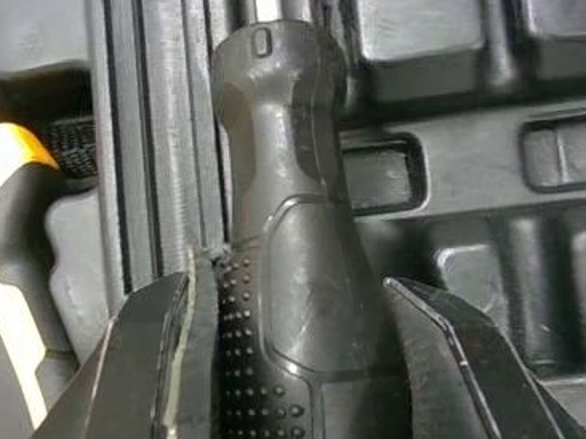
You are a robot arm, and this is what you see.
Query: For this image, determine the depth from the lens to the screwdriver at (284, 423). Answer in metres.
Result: 0.077 m or so.
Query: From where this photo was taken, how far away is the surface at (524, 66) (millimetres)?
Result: The depth is 110 mm.
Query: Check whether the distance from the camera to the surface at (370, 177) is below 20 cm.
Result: Yes
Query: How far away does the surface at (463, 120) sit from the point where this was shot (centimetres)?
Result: It's about 11.8 cm away.
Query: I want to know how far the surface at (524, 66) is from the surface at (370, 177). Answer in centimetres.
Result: 3.3 cm or so.
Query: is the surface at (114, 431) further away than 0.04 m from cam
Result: Yes
